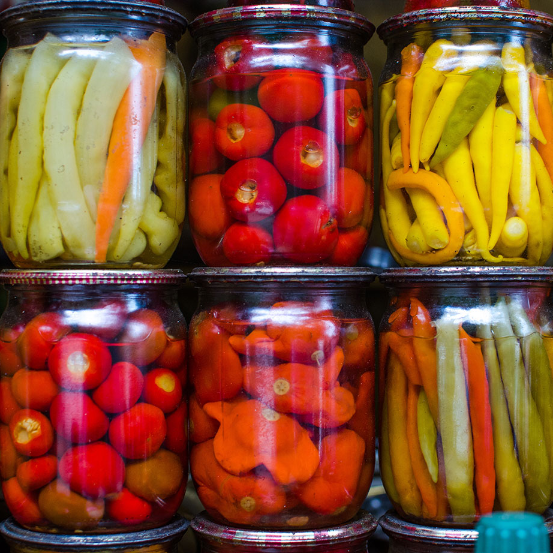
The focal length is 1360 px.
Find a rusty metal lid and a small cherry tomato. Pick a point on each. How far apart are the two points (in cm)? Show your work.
Rusty metal lid: at (93, 540), depth ~ 62.0 cm
Small cherry tomato: at (305, 230), depth ~ 63.7 cm
Gap across the image ~ 17.2 cm
Depth gap = 63.7 - 62.0 = 1.7 cm
Distance = sqrt(gap across the image**2 + depth gap**2) = sqrt(17.2**2 + 1.7**2) = 17.3 cm
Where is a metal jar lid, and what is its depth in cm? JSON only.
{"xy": [91, 277], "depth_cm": 62.0}
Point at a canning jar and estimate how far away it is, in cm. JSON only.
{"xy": [93, 399], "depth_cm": 62.6}
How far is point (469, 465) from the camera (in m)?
0.633
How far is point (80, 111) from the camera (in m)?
0.636
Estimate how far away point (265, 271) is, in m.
0.625
